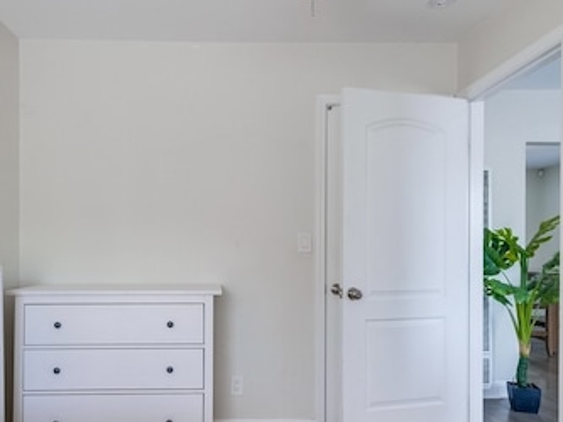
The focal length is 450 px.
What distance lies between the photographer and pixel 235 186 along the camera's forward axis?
2.79 meters

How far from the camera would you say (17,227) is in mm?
2557

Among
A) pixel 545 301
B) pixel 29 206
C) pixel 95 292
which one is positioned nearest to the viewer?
pixel 95 292

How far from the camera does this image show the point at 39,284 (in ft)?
8.38

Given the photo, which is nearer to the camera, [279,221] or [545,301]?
[279,221]

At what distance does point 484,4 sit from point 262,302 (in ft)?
6.59

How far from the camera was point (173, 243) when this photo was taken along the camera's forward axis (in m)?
2.70

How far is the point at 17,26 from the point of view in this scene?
8.35 ft

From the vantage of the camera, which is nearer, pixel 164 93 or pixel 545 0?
pixel 545 0

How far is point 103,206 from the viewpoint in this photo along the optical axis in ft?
8.75

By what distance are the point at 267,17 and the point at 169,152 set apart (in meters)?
0.94

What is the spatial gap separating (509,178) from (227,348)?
278cm

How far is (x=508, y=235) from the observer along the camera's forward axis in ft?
12.1

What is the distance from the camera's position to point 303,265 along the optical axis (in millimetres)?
2802

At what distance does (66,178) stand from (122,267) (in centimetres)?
65

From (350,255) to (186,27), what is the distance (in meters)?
1.61

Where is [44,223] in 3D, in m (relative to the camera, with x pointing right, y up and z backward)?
(-1.47, -0.08, -2.60)

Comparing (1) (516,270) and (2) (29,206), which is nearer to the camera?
(2) (29,206)

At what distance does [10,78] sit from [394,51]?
2.33 metres

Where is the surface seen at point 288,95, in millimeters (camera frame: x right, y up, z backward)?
(19, 697, -2886)

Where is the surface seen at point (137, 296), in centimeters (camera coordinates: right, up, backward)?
(-74, -44, -217)

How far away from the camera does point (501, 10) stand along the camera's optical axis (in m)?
2.61

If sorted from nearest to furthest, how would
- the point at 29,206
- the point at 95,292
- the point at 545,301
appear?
1. the point at 95,292
2. the point at 29,206
3. the point at 545,301
